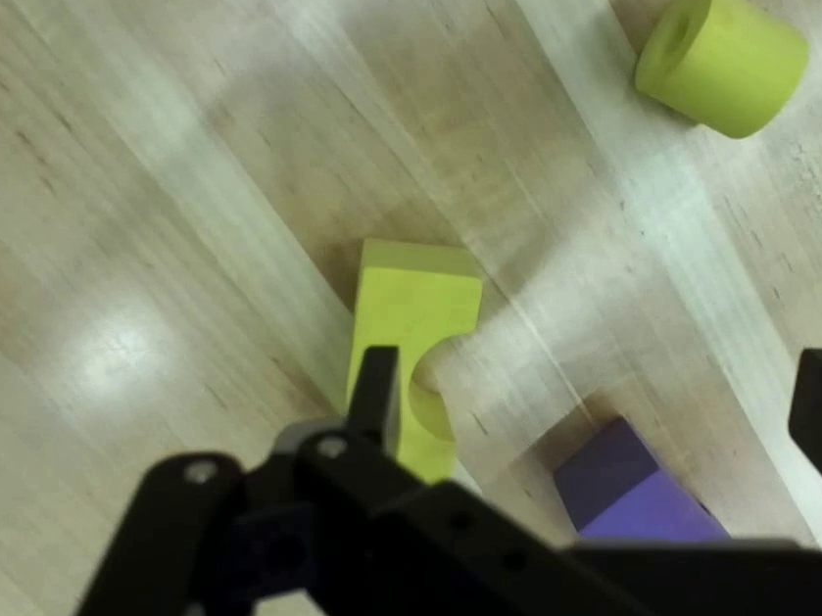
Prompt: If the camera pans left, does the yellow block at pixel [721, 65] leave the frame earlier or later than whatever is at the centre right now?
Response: earlier

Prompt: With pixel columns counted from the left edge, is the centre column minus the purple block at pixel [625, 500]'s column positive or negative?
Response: negative

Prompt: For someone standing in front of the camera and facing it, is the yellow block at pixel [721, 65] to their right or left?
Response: left

